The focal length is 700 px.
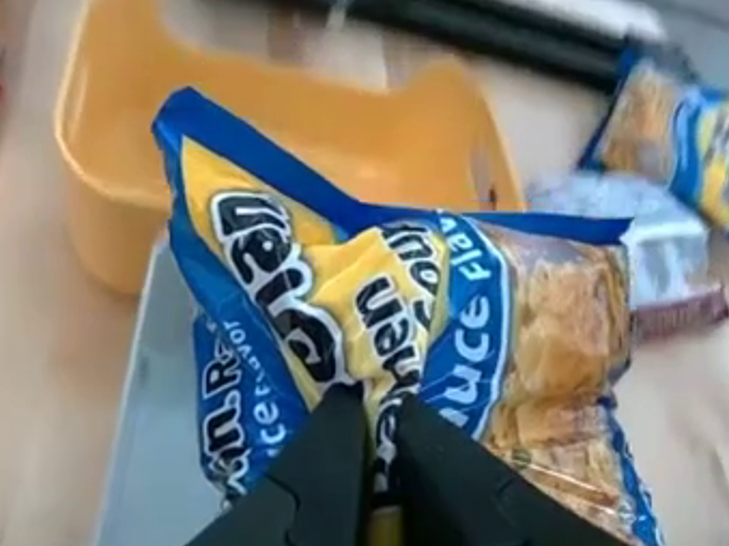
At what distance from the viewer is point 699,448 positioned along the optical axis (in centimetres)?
40.6

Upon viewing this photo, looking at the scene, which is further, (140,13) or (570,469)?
(140,13)

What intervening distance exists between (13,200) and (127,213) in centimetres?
10.7

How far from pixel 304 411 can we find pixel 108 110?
285 mm

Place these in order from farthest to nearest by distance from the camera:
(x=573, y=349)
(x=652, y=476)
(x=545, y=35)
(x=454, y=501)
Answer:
(x=545, y=35) → (x=652, y=476) → (x=573, y=349) → (x=454, y=501)

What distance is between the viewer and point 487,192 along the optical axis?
14.22 inches

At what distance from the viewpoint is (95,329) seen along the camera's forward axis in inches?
11.68

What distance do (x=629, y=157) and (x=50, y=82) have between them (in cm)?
39.7

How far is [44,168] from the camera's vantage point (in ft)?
1.120

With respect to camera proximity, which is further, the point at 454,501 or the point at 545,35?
the point at 545,35

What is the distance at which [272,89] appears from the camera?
0.388m

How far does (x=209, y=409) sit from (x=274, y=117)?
0.990ft

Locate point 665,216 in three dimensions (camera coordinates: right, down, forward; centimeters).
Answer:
(18.8, -3.5, 45.9)

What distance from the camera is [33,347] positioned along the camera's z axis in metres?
0.280

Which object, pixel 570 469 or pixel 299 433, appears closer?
pixel 299 433

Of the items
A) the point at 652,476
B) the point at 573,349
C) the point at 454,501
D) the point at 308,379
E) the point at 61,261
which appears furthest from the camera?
the point at 652,476

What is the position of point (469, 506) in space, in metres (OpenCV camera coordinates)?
(0.010, 0.023, 0.069)

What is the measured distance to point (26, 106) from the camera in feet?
1.185

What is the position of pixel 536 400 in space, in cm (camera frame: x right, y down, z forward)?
(3.0, 2.2, 12.4)

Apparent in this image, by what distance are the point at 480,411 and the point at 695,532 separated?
0.317m

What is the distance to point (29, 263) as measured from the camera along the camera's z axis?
0.999 feet

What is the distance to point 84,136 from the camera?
323mm

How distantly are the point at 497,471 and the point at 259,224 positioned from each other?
0.059 metres
